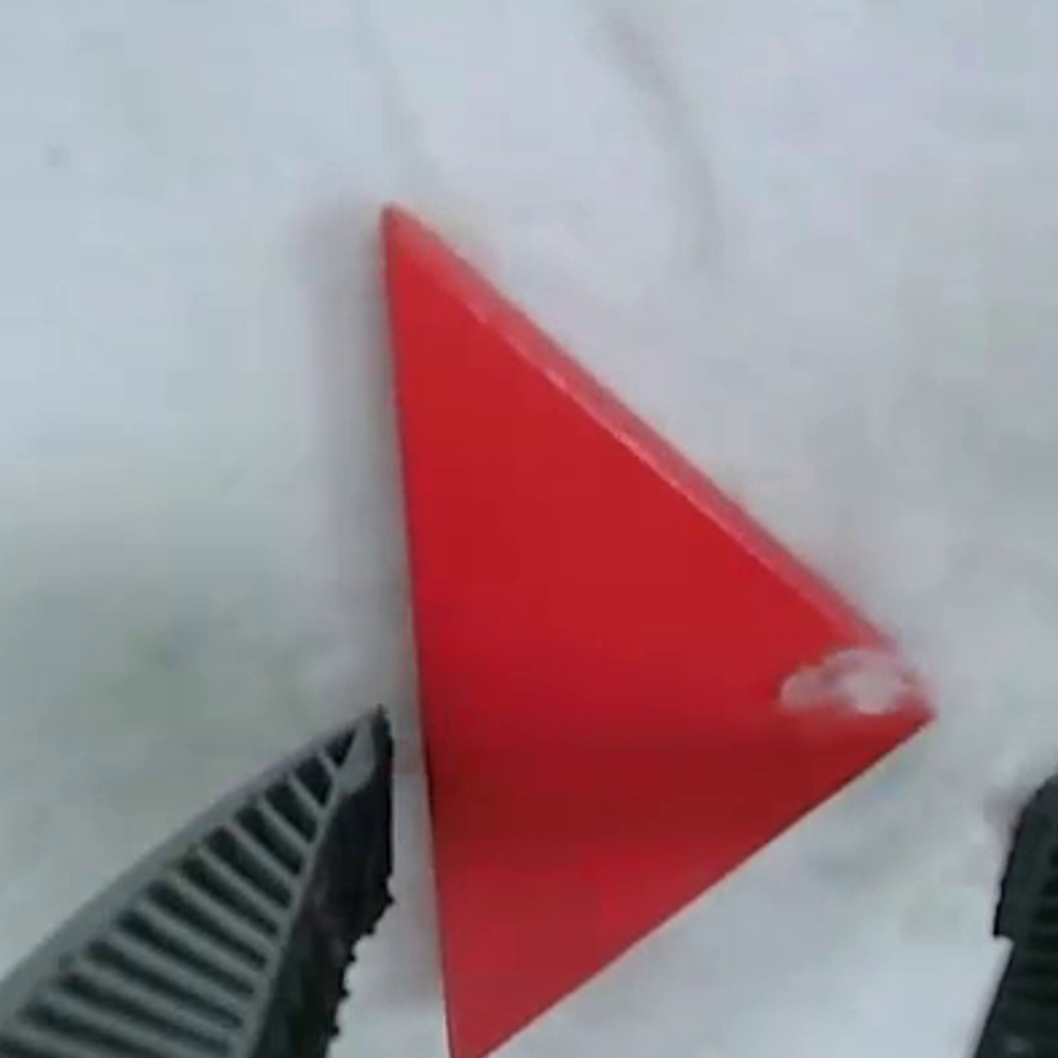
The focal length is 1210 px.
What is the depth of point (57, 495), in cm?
10.7
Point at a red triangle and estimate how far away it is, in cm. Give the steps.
Location: (643, 683)
Edge pixels: (418, 639), (843, 603)
Size in pixels = sqrt((843 - 418)**2 + (639 - 603)**2) = 427 px
Physical size ~ 3.9 cm
Depth = focal length * physical size / size in pixels = 1210 * 3.9 / 427 = 11.1 cm
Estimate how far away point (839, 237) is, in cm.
9.9
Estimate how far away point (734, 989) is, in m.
0.144
